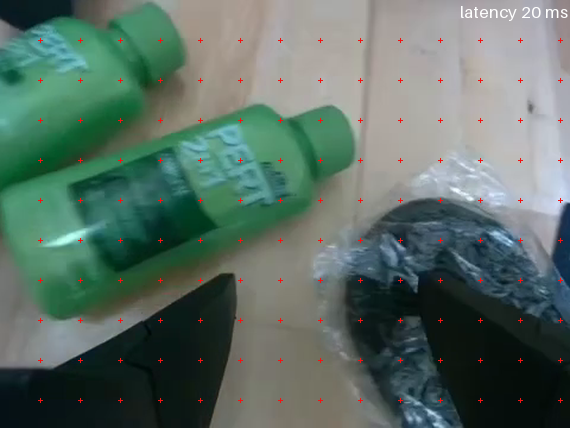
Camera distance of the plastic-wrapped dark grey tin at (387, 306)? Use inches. About 4.9 inches from the camera.
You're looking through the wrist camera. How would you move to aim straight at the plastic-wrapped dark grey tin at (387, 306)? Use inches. Jog 0.8 inches to the right and 0.6 inches down.
